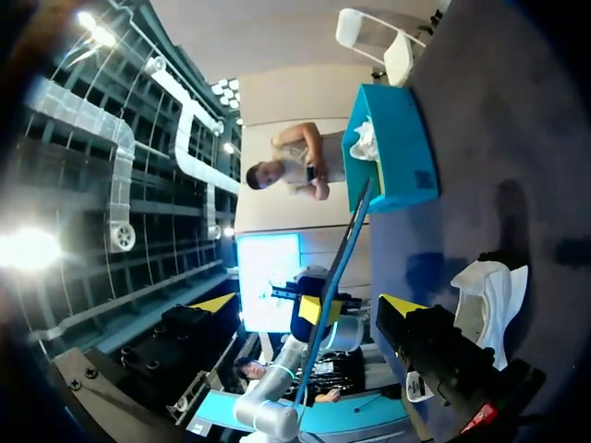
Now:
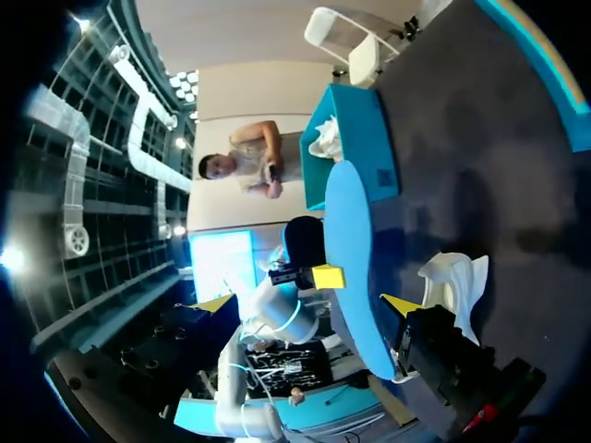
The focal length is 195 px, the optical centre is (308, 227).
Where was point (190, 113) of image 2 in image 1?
[236, 119]
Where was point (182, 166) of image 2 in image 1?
[231, 170]
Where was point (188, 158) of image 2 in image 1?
[237, 162]
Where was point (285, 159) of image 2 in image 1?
[327, 160]
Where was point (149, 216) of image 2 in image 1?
[198, 217]
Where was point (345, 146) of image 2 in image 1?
[381, 146]
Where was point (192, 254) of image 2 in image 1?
[238, 254]
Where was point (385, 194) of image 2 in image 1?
[424, 196]
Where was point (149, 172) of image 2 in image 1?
[197, 175]
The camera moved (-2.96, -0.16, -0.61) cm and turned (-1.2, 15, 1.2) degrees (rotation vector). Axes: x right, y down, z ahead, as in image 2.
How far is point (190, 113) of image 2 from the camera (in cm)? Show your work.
Same point in image 1: (236, 119)
Lens distortion: too large to triangulate
Depth ≈ 414.1 cm
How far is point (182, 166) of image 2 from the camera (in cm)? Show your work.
Same point in image 1: (231, 170)
Lens distortion: too large to triangulate
Depth ≈ 472.9 cm
